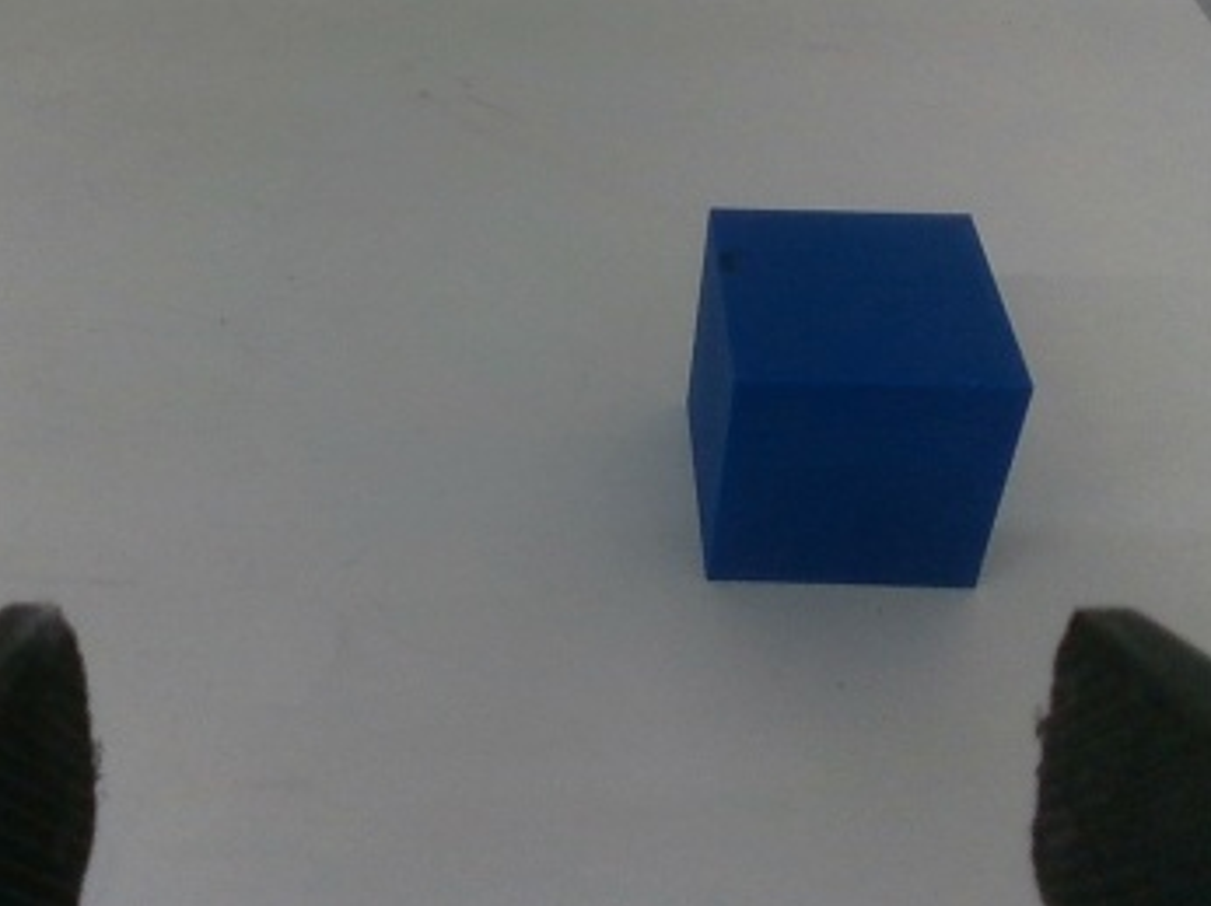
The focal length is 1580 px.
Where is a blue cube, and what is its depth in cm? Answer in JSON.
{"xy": [852, 393], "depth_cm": 27.1}
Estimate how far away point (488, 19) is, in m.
0.475
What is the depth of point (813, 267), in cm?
29.3
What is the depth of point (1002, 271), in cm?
38.4
